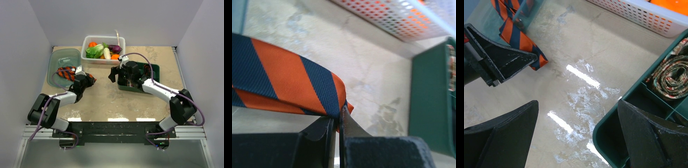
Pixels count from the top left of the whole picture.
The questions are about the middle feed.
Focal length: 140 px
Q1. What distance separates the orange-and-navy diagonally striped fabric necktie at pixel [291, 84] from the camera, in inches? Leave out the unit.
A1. 4.0

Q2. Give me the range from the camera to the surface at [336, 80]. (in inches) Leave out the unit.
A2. 4.7

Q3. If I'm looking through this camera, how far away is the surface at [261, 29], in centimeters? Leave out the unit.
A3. 18.2

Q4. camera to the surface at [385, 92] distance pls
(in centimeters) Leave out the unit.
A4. 27.4

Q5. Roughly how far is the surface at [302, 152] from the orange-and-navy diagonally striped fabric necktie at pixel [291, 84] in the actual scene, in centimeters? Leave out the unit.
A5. 7.5

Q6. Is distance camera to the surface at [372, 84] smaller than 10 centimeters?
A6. no

